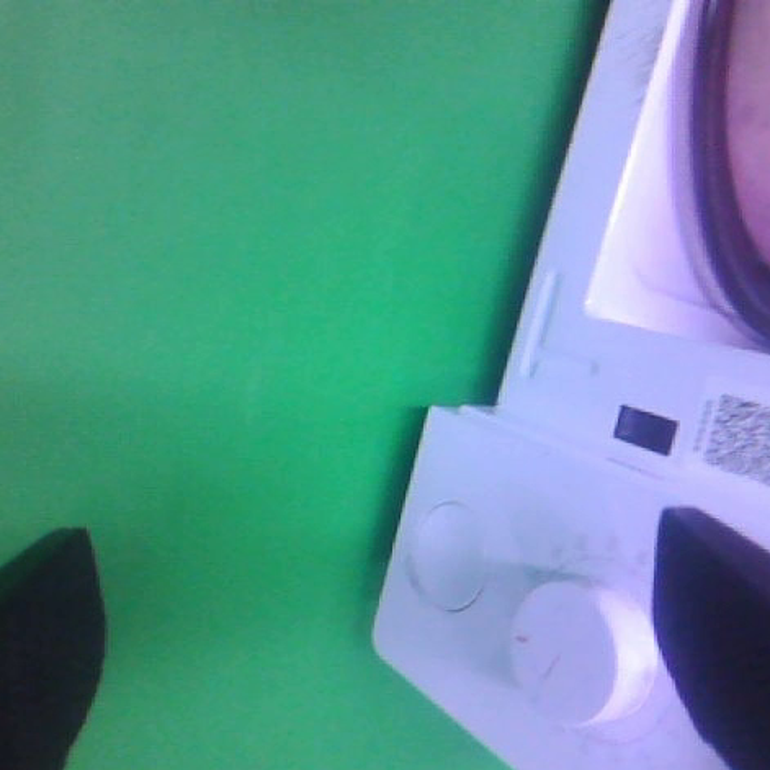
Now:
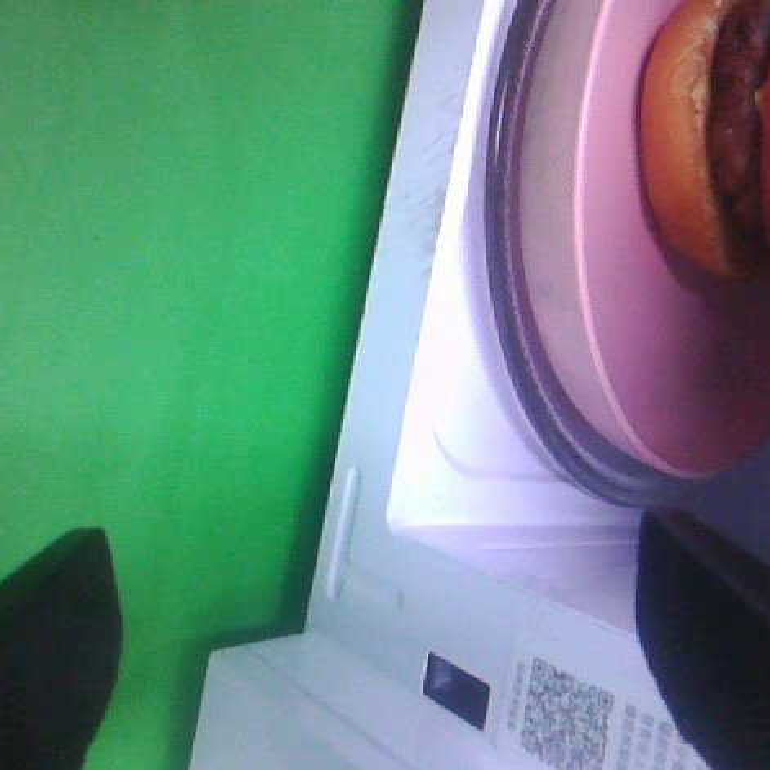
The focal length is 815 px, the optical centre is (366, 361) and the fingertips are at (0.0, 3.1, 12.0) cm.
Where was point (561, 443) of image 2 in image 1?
[728, 272]
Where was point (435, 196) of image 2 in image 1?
[654, 34]
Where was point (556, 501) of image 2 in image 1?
[711, 325]
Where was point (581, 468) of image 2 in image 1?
[741, 298]
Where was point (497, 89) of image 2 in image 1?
out of view
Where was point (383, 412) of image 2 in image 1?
[586, 222]
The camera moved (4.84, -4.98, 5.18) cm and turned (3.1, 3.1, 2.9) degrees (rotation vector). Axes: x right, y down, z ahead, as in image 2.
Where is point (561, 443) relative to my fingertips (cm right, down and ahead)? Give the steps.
Match in image 1: (728, 272)
Lens distortion: small
With the camera's turn undone = (728, 272) rotated by (-3.1, -3.1, -2.9) degrees = (671, 301)
Shift in y = 301 - 443 = -142 px
Pixels from centre = 301 - 361 = -60 px
Depth = (focal length * move down - pixels from centre * move ahead) / shift = (815 * (-4.98) - (-60) * 5.18) / (-142) = (-4058.7 - (-310.8)) / (-142) = -3747.9 / (-142) = 26.4 cm
Right of the camera = (x - centre x) * depth / focal length = (561 - 366) * 26.4 / 815 = 6.3 cm
Down from the camera = (y - centre y) * depth / focal length = (443 - 361) * 26.4 / 815 = 2.7 cm
Offset = (right, down, depth) - fingertips = (6.3, 2.7, 26.4) - (0.0, 3.1, 12.0) = (6.3, -0.4, 14.4) cm
Between the fingers? no
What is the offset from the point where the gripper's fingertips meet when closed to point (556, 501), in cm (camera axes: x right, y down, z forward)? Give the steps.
Match in image 1: (711, 325)
Lens distortion: small
With the camera's turn undone = (711, 325) rotated by (-3.1, -3.1, -2.9) degrees = (659, 353)
Shift in y = 353 - 501 = -148 px
Pixels from centre = 353 - 361 = -8 px
Depth = (focal length * move down - pixels from centre * move ahead) / shift = (815 * (-4.98) - (-8) * 5.18) / (-148) = (-4058.7 - (-41.44)) / (-148) = -4017.26 / (-148) = 27.1 cm
Right of the camera = (x - centre x) * depth / focal length = (556 - 366) * 27.1 / 815 = 6.3 cm
Down from the camera = (y - centre y) * depth / focal length = (501 - 361) * 27.1 / 815 = 4.7 cm
Offset = (right, down, depth) - fingertips = (6.3, 4.7, 27.1) - (0.0, 3.1, 12.0) = (6.3, 1.6, 15.1) cm
Between the fingers? no
